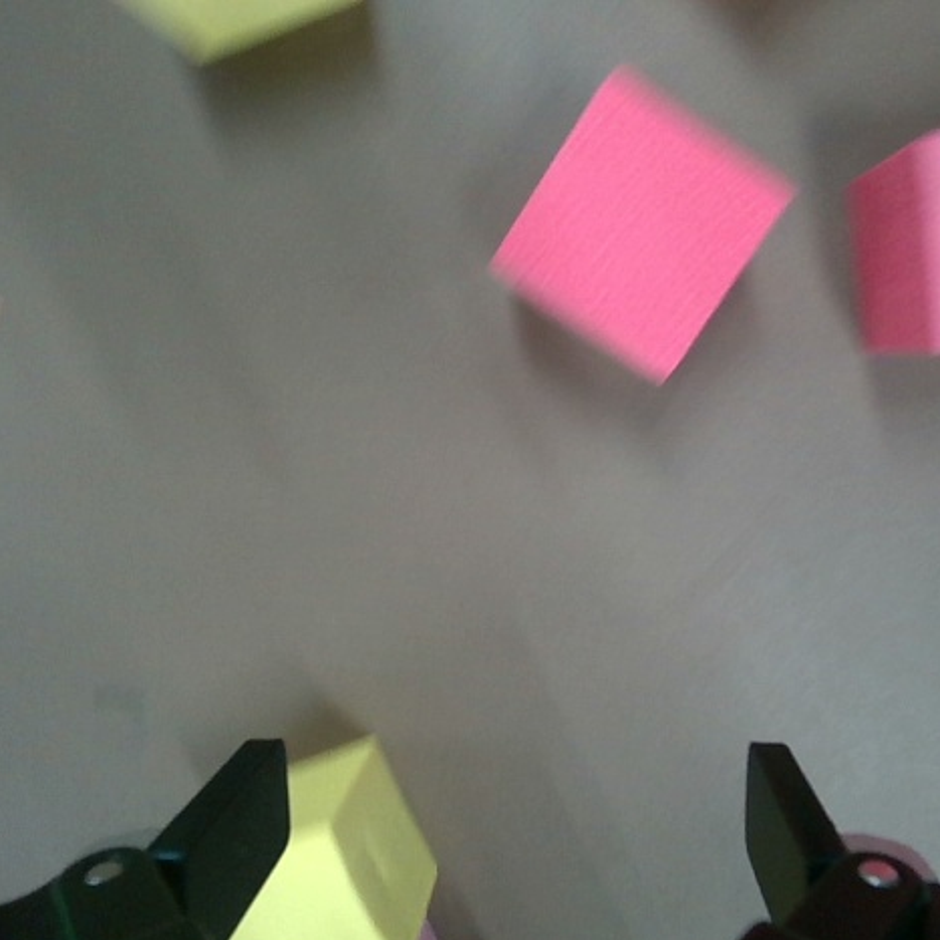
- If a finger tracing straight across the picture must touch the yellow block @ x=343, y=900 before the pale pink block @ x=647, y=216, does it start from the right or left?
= left
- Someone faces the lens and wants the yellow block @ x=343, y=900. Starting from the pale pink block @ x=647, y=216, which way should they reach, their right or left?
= right
